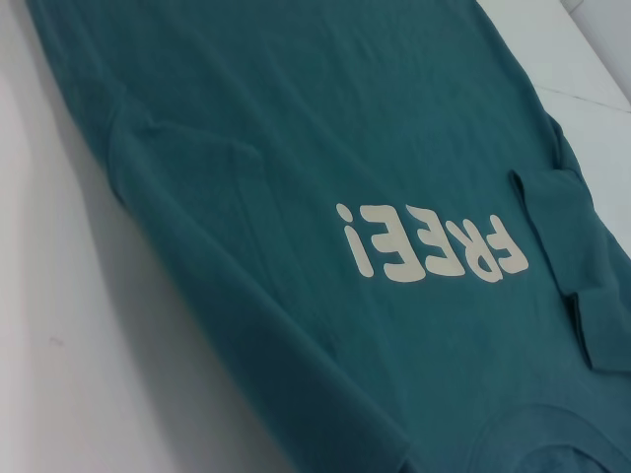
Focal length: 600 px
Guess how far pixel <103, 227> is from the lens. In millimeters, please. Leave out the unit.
262
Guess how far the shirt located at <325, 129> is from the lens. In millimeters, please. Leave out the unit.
387
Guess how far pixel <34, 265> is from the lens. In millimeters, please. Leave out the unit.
235
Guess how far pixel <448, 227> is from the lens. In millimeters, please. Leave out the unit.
409
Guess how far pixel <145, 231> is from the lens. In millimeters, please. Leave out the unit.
261
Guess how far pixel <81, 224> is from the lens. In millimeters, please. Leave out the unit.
257
